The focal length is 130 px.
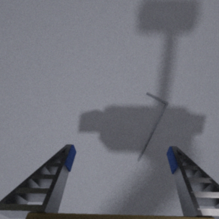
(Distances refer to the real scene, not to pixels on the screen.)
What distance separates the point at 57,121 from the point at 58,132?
0.014 m

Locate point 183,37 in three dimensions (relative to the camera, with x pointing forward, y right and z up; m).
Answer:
(0.156, 0.093, 0.090)

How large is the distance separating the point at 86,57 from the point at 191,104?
0.146 metres

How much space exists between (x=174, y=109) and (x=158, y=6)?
0.131m

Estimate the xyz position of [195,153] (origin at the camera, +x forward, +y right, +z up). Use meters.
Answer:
(0.159, 0.111, -0.057)

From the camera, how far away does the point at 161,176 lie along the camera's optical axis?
0.164 m

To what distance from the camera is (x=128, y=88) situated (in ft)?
0.540

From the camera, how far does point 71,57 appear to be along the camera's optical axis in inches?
6.71

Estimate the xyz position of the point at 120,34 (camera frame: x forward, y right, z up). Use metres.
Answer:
(0.163, 0.014, 0.094)

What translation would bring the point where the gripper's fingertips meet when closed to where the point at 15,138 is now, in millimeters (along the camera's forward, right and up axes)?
(62, -132, -2)

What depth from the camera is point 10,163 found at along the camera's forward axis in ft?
0.600

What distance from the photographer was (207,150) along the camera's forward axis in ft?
0.517

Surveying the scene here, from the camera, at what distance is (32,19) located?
17.3cm

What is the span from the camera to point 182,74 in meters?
0.157

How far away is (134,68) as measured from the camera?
0.535 feet

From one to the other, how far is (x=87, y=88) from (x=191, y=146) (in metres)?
0.153

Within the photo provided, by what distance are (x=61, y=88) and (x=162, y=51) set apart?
13.6 centimetres

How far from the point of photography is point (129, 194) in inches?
6.66

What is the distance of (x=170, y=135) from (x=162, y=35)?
5.00 inches
